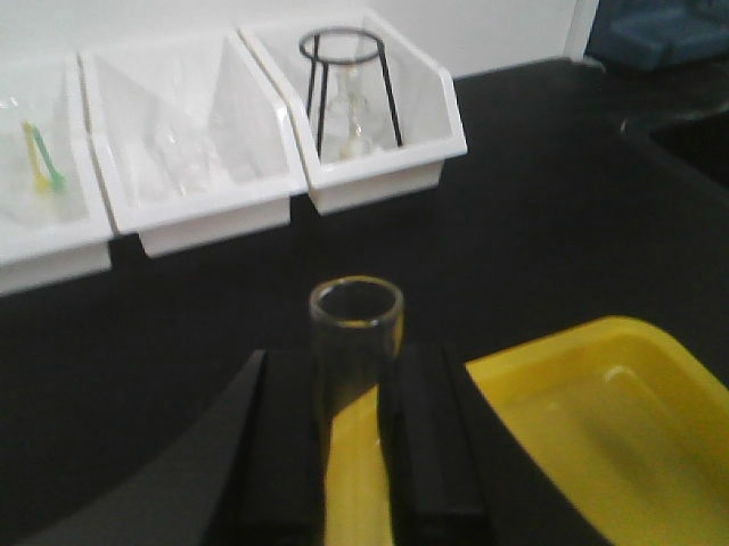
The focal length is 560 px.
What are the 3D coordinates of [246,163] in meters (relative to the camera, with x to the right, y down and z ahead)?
(-0.109, -0.090, 0.580)

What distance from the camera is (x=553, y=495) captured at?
0.073 m

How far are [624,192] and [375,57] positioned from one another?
285mm

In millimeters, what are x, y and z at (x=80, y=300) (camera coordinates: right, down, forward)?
(-223, 41, 465)

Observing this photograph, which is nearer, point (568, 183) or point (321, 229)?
point (321, 229)

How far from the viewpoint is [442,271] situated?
1.602 ft

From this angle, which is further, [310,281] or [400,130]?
[400,130]

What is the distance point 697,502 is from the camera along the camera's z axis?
0.341 m

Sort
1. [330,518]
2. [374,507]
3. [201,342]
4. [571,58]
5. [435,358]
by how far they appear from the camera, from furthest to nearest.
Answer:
[571,58] → [201,342] → [330,518] → [374,507] → [435,358]

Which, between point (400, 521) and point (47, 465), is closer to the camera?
point (400, 521)

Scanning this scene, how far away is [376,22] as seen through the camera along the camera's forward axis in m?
0.630

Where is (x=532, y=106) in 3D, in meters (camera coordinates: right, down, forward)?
(0.225, -0.181, 0.709)

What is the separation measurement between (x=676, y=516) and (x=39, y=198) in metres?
0.568

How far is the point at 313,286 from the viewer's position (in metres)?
0.476

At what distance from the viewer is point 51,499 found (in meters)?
0.344

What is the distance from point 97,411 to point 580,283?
15.19 inches

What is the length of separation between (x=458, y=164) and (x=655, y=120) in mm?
262

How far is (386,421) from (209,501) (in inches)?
1.53

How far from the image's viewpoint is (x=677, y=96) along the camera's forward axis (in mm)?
722

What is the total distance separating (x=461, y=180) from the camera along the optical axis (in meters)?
0.590

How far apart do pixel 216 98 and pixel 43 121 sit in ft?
0.571

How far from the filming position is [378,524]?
30.8cm

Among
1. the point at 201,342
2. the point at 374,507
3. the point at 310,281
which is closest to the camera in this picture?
the point at 374,507
